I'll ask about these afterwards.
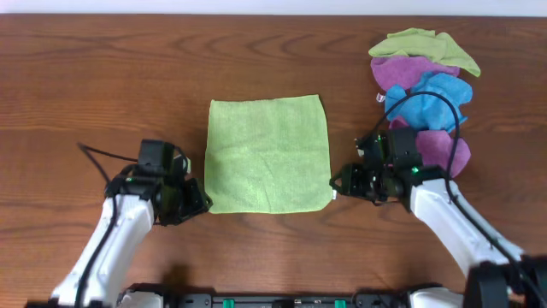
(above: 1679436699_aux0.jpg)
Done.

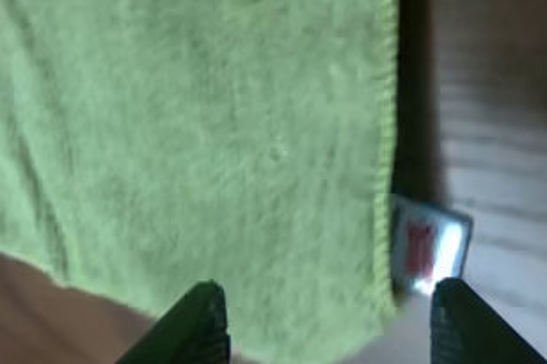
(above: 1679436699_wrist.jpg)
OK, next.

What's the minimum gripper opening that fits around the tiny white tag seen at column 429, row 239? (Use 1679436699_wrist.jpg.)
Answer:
0.018 meters
